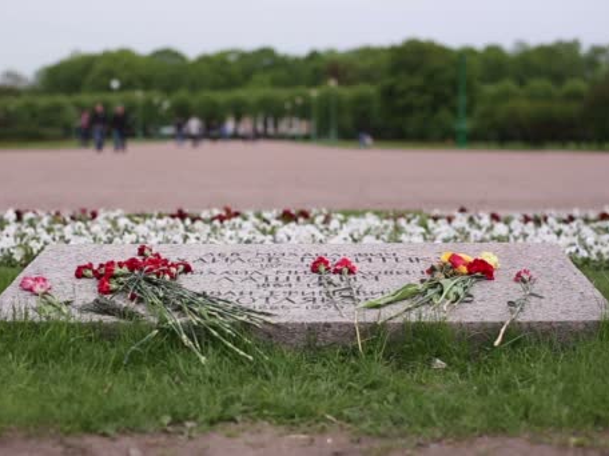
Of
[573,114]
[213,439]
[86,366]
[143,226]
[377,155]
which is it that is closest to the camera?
[213,439]

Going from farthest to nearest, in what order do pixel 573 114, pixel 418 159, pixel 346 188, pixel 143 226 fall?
pixel 573 114 → pixel 418 159 → pixel 346 188 → pixel 143 226

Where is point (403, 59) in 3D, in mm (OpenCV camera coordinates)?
(8563, -14556, 77776)

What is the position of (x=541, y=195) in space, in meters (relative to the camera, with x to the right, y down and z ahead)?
(3.65, -0.50, 13.97)

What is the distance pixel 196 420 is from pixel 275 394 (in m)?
0.40

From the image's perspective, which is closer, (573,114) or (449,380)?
(449,380)

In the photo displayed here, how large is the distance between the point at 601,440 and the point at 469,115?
253 feet

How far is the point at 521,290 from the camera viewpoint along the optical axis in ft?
16.6

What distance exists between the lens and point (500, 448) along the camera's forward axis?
3497mm

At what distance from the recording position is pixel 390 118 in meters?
79.2

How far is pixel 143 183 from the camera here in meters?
16.5

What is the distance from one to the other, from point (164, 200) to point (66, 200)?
1.37 m

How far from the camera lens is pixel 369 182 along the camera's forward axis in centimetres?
1774

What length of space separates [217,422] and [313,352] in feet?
2.88

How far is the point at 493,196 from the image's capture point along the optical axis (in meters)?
13.6

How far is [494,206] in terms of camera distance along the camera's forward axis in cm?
1182

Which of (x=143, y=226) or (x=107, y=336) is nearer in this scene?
(x=107, y=336)

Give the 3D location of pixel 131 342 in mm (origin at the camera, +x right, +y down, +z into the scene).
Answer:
(-862, 569, 4454)

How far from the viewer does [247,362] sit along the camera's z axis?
171 inches

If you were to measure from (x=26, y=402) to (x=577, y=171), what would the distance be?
20227 mm

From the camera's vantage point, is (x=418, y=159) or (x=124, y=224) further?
(x=418, y=159)

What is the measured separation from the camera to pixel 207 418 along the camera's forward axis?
371 cm

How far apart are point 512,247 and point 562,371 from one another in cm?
170
